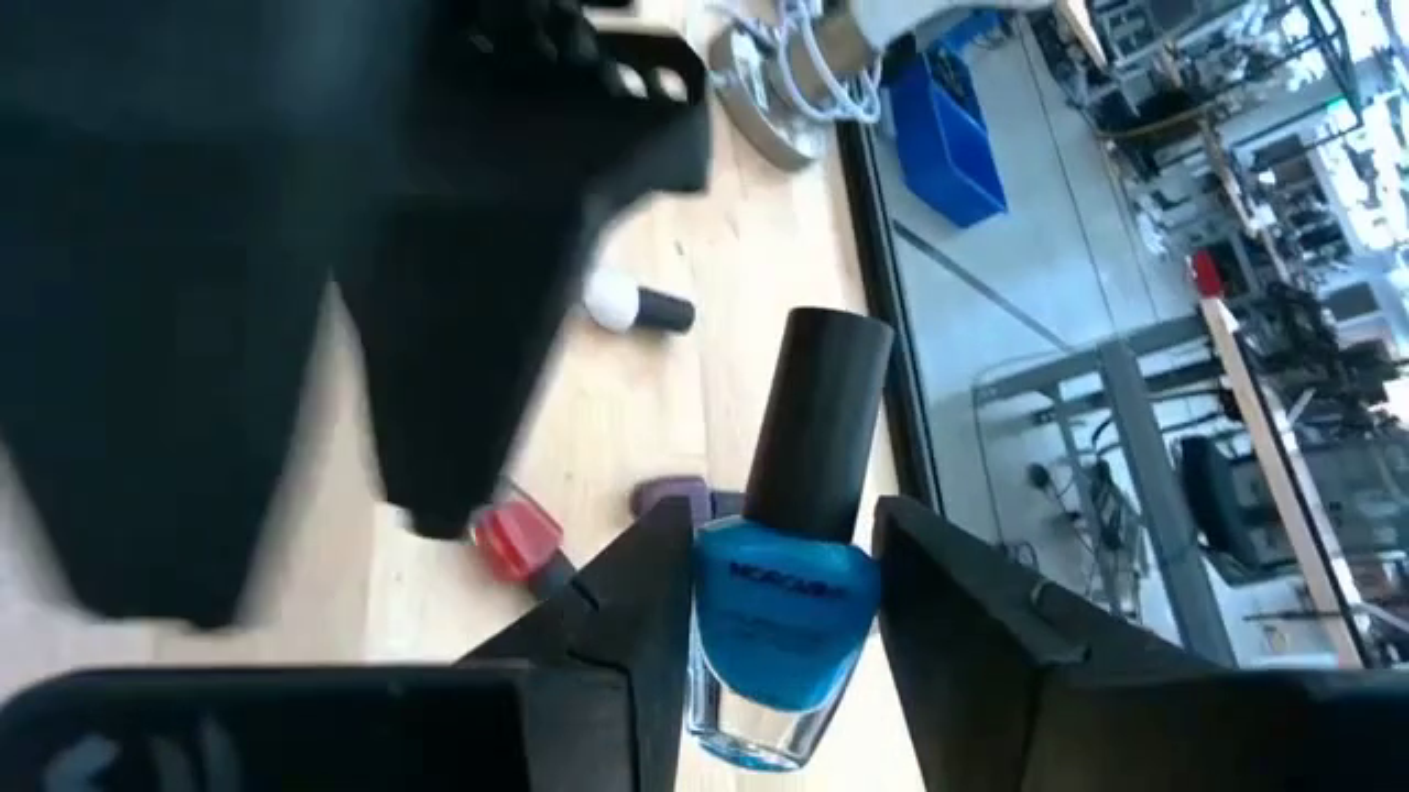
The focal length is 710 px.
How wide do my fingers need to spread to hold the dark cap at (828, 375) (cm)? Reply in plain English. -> Something like 1.4 centimeters.
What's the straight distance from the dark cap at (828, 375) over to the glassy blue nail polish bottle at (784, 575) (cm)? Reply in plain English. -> I get 2.6 centimeters.
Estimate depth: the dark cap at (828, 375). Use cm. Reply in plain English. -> Estimated at 9.4 centimeters.
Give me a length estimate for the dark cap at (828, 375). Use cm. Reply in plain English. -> About 3.0 centimeters.
